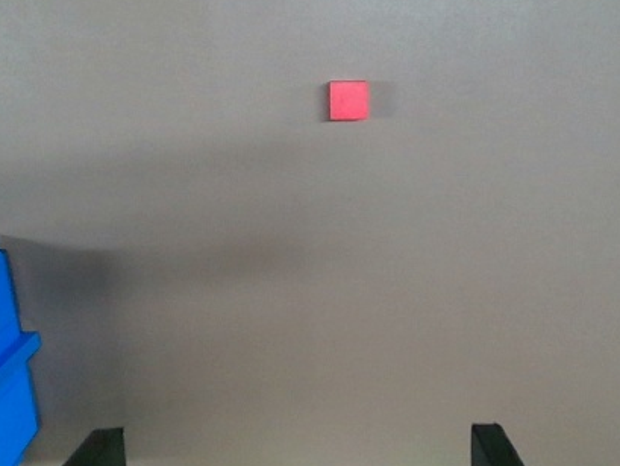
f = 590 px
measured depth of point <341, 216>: 613 mm
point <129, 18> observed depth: 564 mm
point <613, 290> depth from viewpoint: 623 mm
